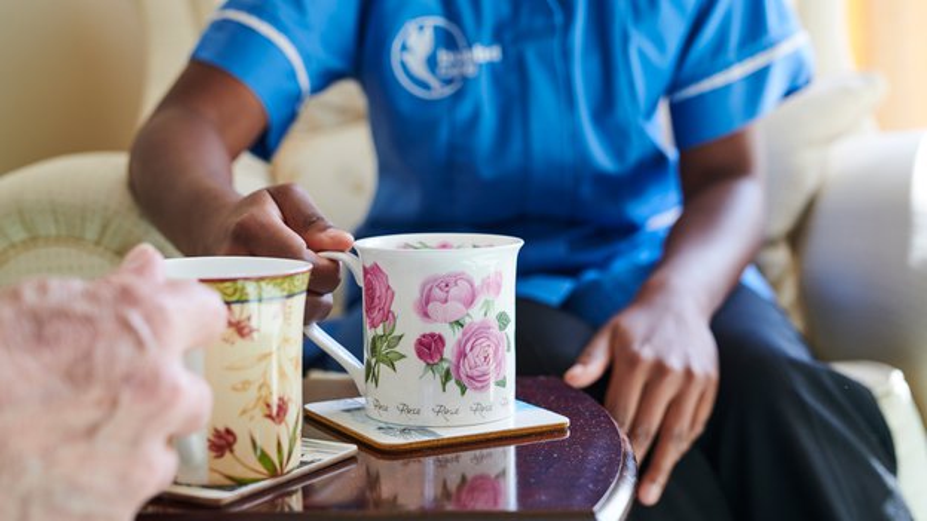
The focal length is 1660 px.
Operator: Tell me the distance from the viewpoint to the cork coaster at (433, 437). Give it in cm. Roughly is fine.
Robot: 78
